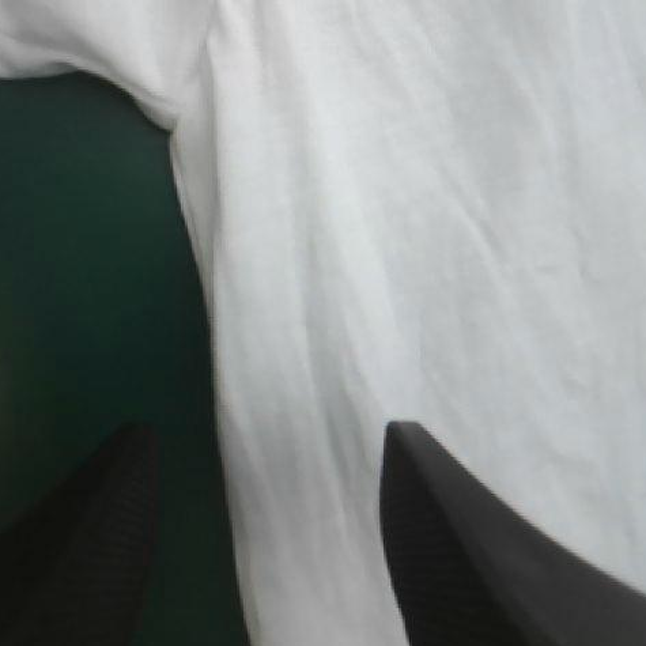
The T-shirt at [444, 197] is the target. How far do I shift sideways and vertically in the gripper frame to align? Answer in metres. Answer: Move the gripper 0.038 m to the right and 0.038 m up.
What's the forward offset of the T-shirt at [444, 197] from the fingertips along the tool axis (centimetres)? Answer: I'd say 4.7 cm.
